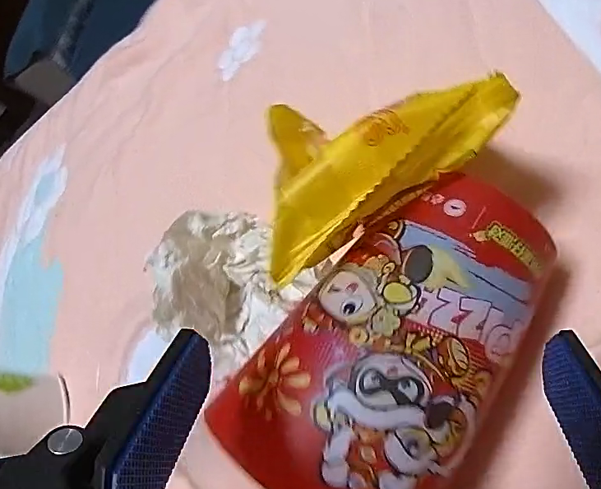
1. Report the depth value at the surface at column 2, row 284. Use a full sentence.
The estimated depth of the surface at column 2, row 284 from the camera is 0.450 meters.
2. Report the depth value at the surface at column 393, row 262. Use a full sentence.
The estimated depth of the surface at column 393, row 262 from the camera is 0.138 meters.
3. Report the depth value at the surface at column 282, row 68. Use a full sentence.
The estimated depth of the surface at column 282, row 68 from the camera is 0.291 meters.
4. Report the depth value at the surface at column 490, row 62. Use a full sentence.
The estimated depth of the surface at column 490, row 62 from the camera is 0.211 meters.
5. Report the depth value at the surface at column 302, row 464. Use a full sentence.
The estimated depth of the surface at column 302, row 464 from the camera is 0.121 meters.
